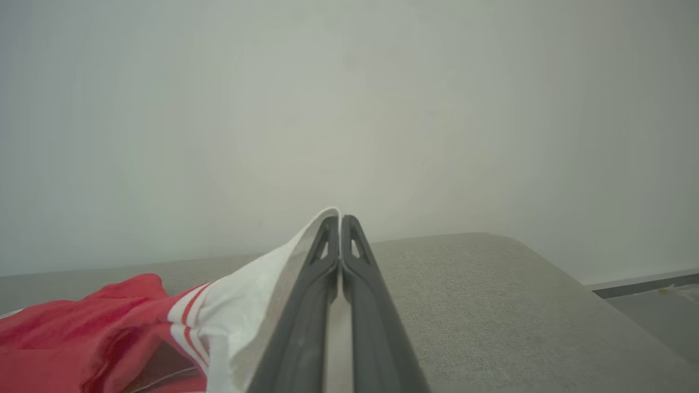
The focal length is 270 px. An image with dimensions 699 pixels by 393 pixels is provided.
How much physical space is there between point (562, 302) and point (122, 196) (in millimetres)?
797

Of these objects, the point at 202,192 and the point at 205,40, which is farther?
the point at 202,192

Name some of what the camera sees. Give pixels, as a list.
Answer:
- white cloth [262, 289]

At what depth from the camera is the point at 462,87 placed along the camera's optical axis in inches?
21.36

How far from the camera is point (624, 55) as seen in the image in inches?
21.47

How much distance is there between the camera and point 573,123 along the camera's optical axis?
1.918 ft

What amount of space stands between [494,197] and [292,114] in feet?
1.603

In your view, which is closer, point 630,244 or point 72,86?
point 72,86

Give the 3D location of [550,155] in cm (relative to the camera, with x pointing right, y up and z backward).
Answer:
(45.6, 14.2, -60.3)

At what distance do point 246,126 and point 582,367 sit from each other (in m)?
0.607

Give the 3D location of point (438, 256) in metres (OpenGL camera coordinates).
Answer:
(0.133, -0.060, -0.411)

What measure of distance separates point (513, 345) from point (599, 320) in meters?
0.120

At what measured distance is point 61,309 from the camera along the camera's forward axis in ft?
0.923

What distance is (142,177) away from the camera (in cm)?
54.7

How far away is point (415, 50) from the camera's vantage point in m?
0.515

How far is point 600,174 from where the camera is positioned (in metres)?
0.631

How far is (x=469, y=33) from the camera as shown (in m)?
0.512

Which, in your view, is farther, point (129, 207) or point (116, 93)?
point (129, 207)
